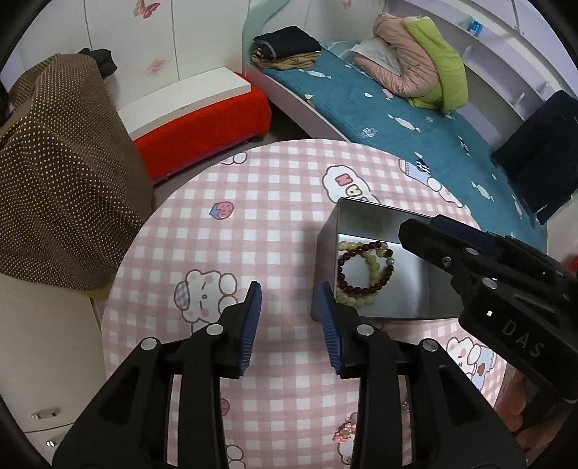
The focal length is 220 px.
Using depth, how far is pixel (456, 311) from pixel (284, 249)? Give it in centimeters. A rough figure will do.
Approximately 19 cm.

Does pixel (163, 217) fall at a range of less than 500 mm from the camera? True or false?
True.

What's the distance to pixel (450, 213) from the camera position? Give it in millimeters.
Approximately 275 mm.

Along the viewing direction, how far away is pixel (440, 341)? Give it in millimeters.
Approximately 194 mm.

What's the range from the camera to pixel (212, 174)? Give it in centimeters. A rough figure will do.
Approximately 25 cm.

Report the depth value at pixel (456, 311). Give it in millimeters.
Approximately 162 mm.

